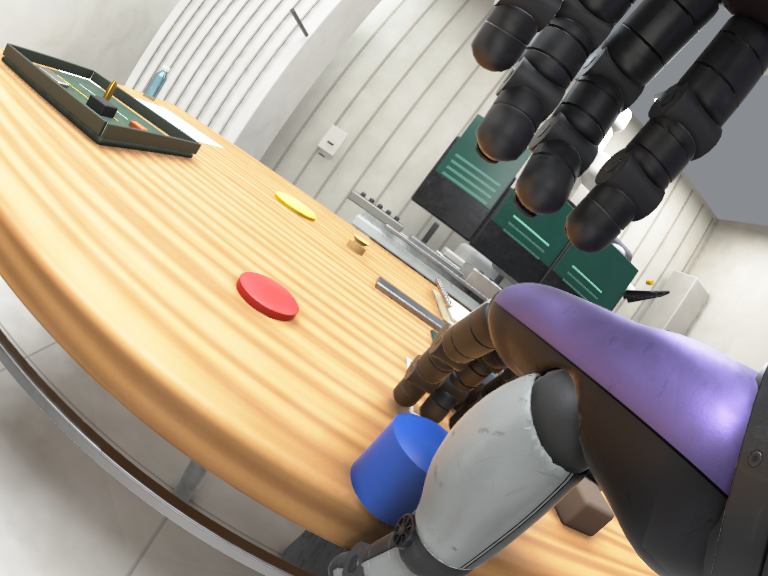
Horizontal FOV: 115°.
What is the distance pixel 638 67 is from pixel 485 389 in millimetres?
264

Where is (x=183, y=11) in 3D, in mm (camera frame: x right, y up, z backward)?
(-1283, 1769, -1748)

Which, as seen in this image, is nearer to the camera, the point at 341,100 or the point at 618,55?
the point at 618,55

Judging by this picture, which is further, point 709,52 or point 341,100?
point 341,100

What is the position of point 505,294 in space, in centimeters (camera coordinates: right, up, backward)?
(6.4, -0.3, -19.3)

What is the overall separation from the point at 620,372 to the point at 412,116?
10.488 feet

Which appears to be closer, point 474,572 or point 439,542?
point 439,542

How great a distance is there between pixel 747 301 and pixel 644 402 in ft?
12.172

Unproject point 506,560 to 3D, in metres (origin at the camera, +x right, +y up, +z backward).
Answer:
(0.088, -0.196, -0.216)

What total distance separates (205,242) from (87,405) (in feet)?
2.794

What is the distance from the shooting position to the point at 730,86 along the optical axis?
0.101 m

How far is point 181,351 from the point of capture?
21.0 centimetres

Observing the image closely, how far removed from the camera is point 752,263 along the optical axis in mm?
2296

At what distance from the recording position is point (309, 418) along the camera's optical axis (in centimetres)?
24.1

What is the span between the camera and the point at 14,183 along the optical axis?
0.194 m

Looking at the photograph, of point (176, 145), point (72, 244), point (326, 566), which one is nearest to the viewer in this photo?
point (72, 244)

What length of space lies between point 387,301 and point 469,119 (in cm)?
277.4

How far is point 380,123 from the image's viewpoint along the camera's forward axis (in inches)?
116.60

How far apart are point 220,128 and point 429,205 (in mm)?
1320

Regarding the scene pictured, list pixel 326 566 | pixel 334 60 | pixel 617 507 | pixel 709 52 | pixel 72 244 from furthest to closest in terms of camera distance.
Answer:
pixel 334 60 > pixel 326 566 > pixel 72 244 > pixel 709 52 > pixel 617 507

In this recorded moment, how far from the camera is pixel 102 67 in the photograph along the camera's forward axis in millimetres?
2224

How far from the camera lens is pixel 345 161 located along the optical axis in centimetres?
304.4

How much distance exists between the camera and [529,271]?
2.144m
